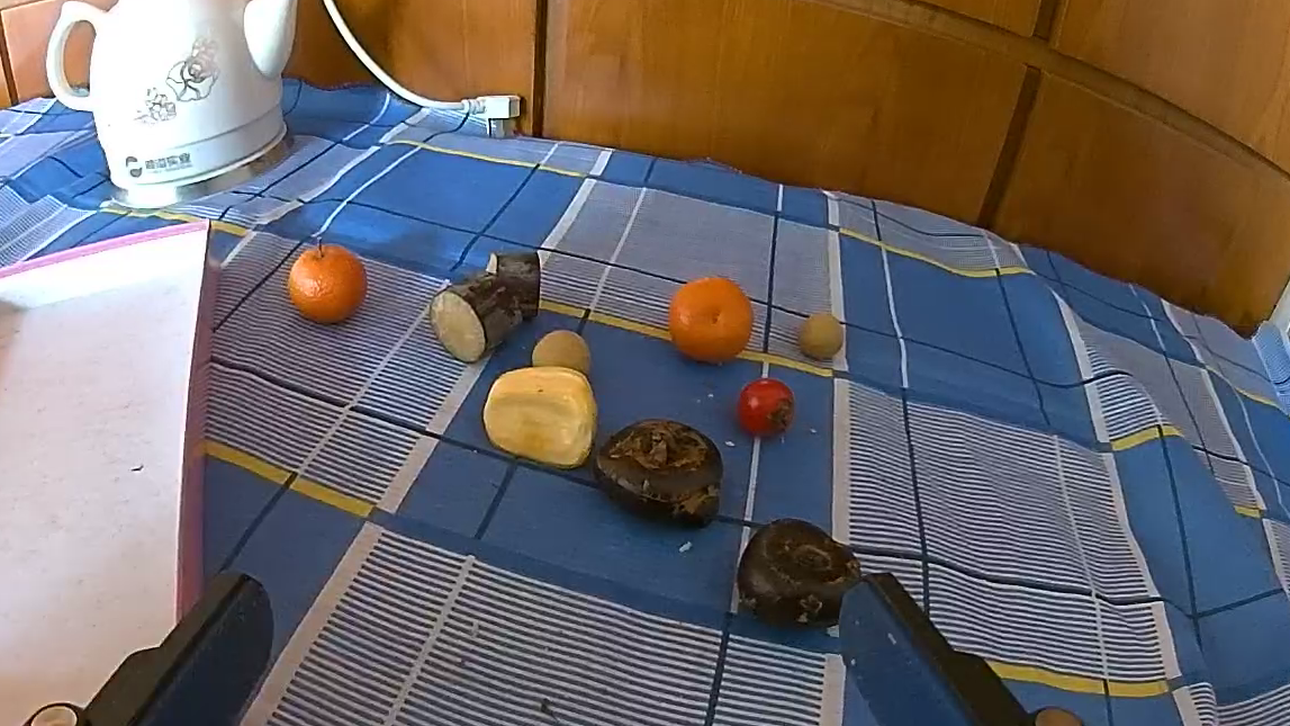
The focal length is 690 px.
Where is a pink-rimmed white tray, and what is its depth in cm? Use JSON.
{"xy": [198, 373], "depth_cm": 27.1}
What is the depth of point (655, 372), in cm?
32.9
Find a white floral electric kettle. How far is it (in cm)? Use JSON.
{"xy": [181, 90], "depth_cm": 39.2}
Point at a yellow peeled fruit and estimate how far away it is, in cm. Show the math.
Pixel: (541, 417)
Endpoints: (539, 366), (539, 464)
Apparent size = 464 - 366 = 98 px
Physical size ≈ 3.9 cm
Distance from the camera = focal length * physical size / apparent size = 690 * 3.9 / 98 = 27.5 cm
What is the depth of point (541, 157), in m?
0.505
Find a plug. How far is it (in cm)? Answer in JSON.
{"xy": [499, 108], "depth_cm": 52.9}
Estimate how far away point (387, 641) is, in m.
0.211
